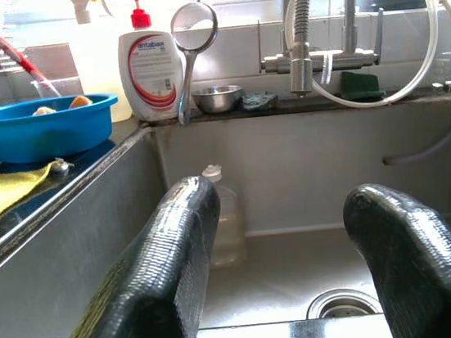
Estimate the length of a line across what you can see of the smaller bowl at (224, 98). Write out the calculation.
Physical size: about 7.6 cm
Endpoints: (194, 102), (242, 97)
Size in pixels = sqrt((242 - 194)^2 + (102 - 97)^2) = 48 px
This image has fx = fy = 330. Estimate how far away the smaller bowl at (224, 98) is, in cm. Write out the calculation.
Distance = focal length * physical size / size in pixels = 330 * 7.6 / 48 = 52.2 cm
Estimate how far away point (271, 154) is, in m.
0.548
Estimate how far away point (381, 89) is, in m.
0.569
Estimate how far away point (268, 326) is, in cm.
10.6
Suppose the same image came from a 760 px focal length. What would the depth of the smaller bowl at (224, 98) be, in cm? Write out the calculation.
Distance = focal length * physical size / size in pixels = 760 * 7.6 / 48 = 120.3 cm
